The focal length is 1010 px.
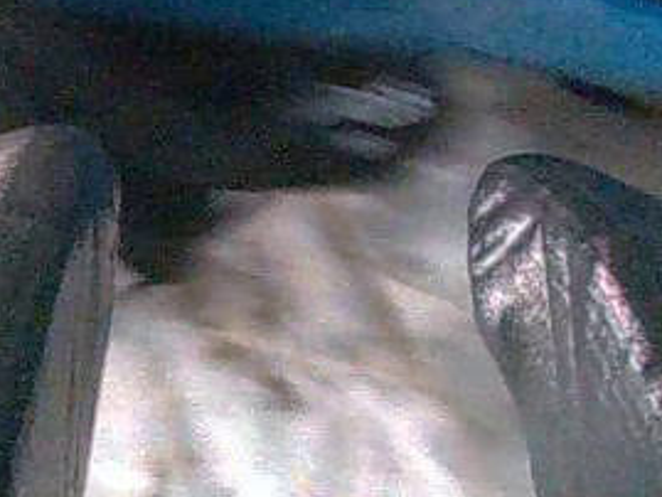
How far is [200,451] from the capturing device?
1.034 meters

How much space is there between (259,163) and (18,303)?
762 mm

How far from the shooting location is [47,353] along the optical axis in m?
0.065

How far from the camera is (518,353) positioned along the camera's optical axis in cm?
9.2

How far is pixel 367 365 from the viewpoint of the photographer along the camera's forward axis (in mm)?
1064

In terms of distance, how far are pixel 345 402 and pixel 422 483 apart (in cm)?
12.1

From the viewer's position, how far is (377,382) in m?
1.045

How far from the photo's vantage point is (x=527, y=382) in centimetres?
8.9

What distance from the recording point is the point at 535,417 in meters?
0.088

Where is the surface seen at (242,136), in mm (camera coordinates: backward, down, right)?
(-812, -92, -73)

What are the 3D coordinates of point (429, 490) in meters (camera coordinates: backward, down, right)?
(-0.950, 0.217, 0.086)

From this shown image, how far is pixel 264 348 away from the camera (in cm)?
111.6

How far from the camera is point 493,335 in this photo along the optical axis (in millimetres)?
99

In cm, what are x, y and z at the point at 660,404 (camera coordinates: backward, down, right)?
(-6.8, 1.0, 2.1)
